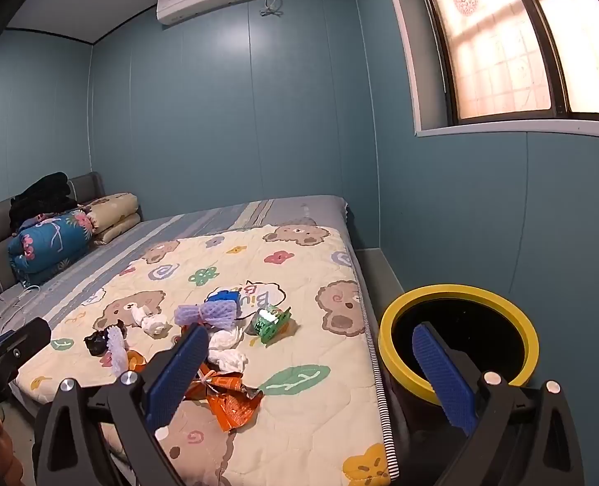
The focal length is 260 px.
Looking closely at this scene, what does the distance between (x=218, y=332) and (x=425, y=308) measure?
392mm

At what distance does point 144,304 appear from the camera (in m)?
0.585

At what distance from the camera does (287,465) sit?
0.614ft

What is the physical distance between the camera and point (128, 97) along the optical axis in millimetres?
1668

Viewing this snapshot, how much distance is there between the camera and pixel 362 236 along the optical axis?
1977mm

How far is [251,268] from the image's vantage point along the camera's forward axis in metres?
0.699

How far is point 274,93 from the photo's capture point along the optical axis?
1648 mm

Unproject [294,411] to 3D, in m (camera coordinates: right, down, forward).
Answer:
(-0.008, 0.207, 0.264)

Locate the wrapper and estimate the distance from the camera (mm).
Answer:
[230, 403], 267 mm

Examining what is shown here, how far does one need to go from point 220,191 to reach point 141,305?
4.906ft

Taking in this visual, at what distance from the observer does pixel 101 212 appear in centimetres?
147.4

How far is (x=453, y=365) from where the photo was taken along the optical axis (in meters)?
0.074

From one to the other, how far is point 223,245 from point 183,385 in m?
0.832

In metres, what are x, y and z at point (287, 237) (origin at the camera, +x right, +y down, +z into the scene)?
(-0.039, -0.019, 0.851)

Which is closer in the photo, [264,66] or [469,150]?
[469,150]

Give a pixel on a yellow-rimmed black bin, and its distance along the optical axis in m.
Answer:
(459, 343), 0.416 m

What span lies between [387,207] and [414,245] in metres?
0.534

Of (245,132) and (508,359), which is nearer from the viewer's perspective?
(508,359)

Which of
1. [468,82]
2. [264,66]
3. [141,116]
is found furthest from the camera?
[141,116]
